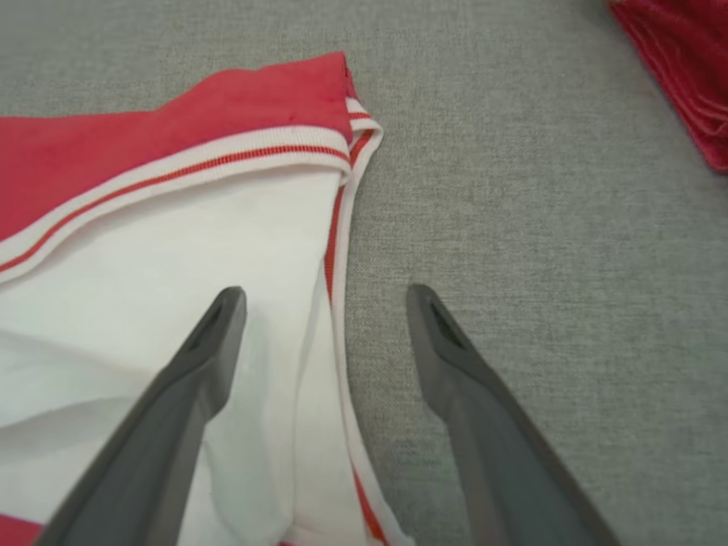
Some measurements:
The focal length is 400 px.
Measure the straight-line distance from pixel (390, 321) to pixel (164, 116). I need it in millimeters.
Approximately 105mm
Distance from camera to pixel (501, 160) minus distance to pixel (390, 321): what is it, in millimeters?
Approximately 20mm
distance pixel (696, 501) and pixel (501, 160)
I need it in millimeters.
Approximately 114mm
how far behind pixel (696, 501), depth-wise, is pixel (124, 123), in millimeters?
Approximately 27mm
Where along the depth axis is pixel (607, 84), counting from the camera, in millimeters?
Approximately 162mm
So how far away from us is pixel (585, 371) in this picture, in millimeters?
Approximately 126mm
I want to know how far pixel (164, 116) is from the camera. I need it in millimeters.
Approximately 131mm
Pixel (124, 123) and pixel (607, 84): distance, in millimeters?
Approximately 188mm
